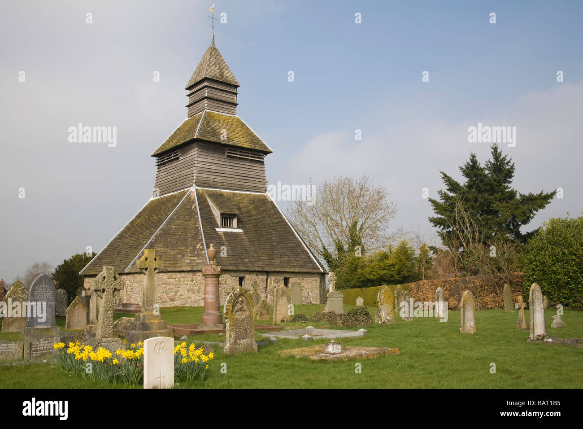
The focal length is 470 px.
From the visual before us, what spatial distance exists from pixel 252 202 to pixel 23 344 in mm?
21043

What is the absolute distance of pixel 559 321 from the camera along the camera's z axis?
13406 mm

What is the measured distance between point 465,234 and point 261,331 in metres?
21.2

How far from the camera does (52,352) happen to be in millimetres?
9859

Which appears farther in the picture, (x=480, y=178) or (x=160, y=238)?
(x=480, y=178)

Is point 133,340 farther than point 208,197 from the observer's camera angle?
No

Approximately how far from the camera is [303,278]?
2725 centimetres

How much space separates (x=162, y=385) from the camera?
670 cm

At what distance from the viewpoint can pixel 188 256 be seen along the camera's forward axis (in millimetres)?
24391

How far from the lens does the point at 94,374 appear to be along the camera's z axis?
7531 mm

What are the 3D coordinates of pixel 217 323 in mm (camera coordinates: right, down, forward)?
(-2352, 3460, 14773)

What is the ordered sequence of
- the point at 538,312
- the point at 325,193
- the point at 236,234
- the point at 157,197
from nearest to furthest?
the point at 538,312
the point at 236,234
the point at 157,197
the point at 325,193

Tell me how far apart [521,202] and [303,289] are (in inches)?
689

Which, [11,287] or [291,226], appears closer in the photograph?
[11,287]

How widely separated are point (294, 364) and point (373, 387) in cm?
222

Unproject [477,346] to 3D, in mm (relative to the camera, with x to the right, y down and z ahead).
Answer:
(4209, 2983, 10531)

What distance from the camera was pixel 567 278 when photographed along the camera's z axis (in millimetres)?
19156

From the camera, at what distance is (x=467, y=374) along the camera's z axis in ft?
25.3

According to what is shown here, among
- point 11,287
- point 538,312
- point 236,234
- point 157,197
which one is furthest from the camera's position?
point 157,197

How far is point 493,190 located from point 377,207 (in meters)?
9.35

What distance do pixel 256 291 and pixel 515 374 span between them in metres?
15.4

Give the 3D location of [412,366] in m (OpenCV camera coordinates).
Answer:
(2.21, 2.78, 8.52)

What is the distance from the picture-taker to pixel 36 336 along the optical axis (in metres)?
11.8
